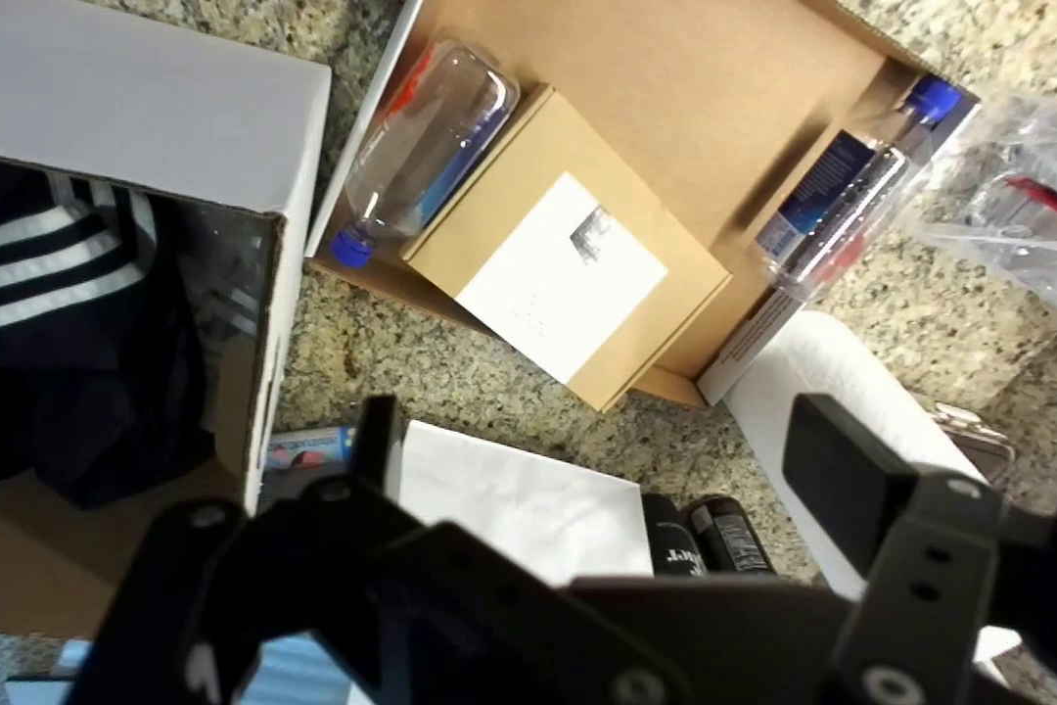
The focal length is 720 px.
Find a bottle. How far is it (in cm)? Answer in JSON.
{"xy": [453, 104], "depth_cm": 48.3}
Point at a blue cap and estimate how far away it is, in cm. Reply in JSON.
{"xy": [932, 99], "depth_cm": 51.7}
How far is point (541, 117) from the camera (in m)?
0.501
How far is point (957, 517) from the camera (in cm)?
11.0
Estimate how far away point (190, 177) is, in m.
0.303
